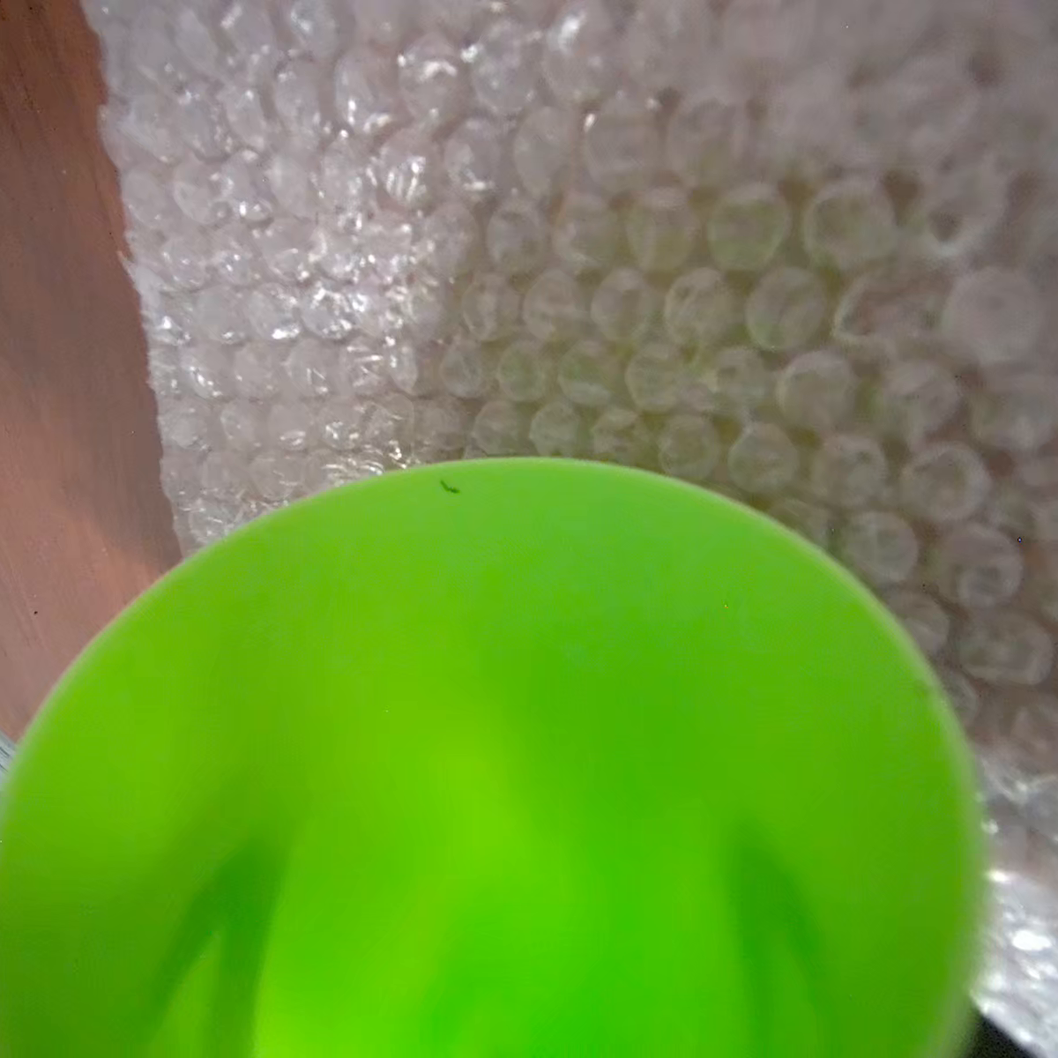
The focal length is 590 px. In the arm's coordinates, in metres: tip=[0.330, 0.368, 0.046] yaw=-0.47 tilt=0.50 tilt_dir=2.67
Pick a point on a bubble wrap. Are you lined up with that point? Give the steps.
Bubble wrap: at (939, 273)
Where the gripper would land: (577, 734)
Error right in the image ≈ 0.037 m
Error up in the image ≈ 0.082 m
Image right, in the arm's axes = (cos(yaw), sin(yaw)) = (cos(-0.47), sin(-0.47)) = (0.892, -0.453)
Image up, in the arm's axes = (-sin(yaw), cos(yaw)) = (0.453, 0.892)
Move = error right * image right + error up * image up = 0.037 * (0.892, -0.453) + 0.082 * (0.453, 0.892) = (0.070, 0.056) m
Target = tip + move = (0.330, 0.368) + (0.070, 0.056) = (0.400, 0.424) m
Distance to move = sqrt(0.070^2 + 0.056^2) = 0.090 m
Lined up (within 0.02 m)? 0.090 >= 0.02, so no
